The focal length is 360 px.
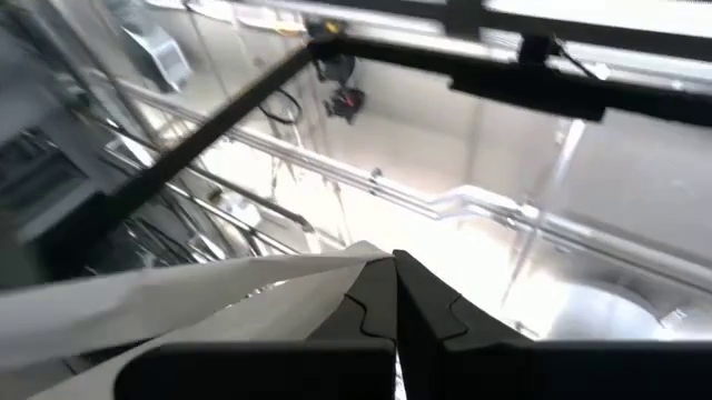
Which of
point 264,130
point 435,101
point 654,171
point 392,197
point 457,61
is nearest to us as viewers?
point 457,61

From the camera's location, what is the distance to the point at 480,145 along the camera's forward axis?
2612 millimetres

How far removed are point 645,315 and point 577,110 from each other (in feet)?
8.90

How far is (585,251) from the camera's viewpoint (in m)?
2.32

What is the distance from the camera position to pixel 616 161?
80.79 inches

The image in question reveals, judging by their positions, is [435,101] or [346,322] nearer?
[346,322]

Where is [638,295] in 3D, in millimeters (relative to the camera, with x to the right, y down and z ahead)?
(1983, 652, 2526)

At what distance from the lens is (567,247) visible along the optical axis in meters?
2.37

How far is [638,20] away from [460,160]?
1.88 m

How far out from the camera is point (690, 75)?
949 mm

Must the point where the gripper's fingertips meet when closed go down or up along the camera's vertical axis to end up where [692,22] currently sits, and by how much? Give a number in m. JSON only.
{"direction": "up", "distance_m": 0.462}

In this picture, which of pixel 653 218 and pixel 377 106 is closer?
pixel 653 218

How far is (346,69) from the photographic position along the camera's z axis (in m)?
2.67

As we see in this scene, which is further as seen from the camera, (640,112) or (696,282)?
(696,282)

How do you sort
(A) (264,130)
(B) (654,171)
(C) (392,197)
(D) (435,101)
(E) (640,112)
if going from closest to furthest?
(E) (640,112) < (B) (654,171) < (D) (435,101) < (C) (392,197) < (A) (264,130)

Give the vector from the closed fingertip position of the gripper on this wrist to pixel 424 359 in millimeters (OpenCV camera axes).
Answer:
(3, 11, -40)

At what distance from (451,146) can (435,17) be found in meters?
1.61

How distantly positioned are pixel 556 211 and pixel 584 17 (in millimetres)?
1691

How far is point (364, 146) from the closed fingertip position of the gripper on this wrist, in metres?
3.25

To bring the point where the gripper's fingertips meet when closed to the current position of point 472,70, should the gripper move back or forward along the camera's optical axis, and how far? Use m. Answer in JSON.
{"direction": "forward", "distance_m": 0.514}

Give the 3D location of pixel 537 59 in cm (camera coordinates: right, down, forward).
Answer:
(28.0, -22.4, 55.7)

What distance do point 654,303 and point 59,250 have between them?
3212mm

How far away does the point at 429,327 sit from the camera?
0.212 ft

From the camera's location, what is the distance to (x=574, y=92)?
1.797ft

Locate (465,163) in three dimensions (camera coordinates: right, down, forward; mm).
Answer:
(836, -307, 2810)

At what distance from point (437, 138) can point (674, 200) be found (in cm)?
148.9

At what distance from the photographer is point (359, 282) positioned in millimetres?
81
